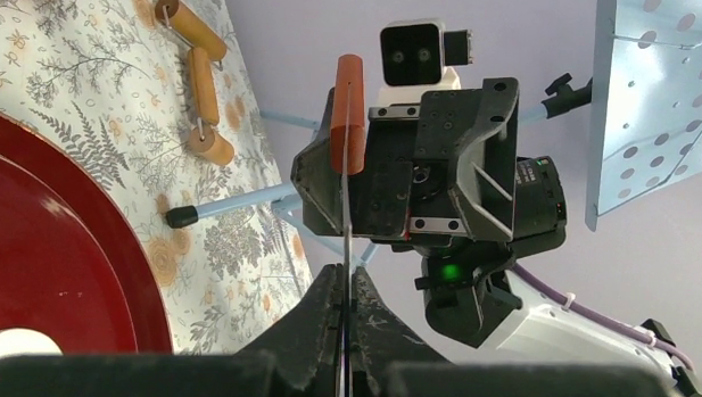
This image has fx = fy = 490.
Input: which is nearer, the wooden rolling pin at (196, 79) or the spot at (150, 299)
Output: Looks like the spot at (150, 299).
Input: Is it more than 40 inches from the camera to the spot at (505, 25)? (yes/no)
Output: No.
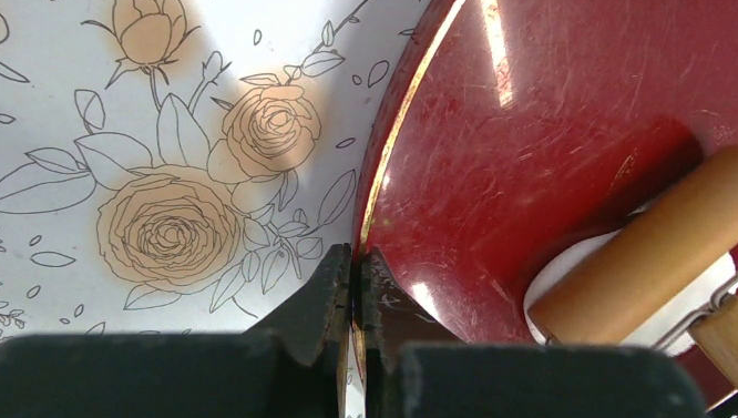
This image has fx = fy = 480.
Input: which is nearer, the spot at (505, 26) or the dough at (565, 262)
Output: Looks like the spot at (505, 26).
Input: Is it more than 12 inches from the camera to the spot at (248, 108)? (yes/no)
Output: No.
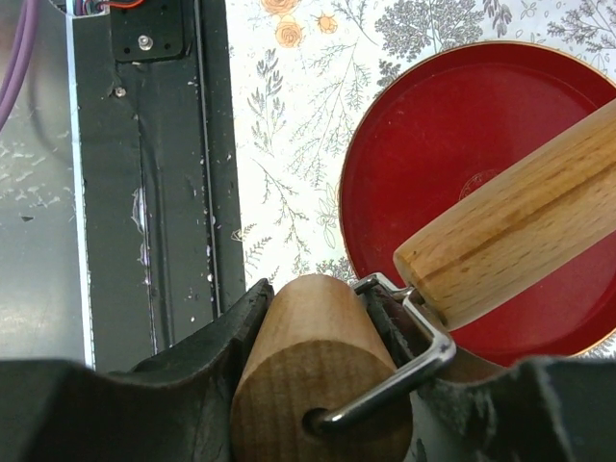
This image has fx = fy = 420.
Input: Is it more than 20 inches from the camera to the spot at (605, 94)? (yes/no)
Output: No.
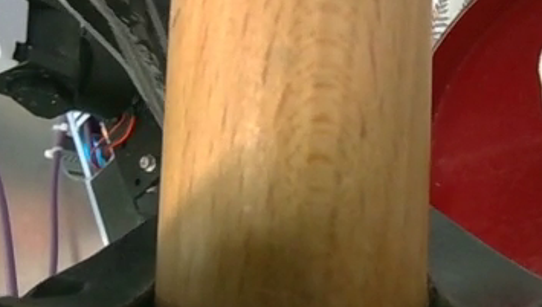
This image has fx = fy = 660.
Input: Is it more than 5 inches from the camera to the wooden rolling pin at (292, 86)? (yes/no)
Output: No.
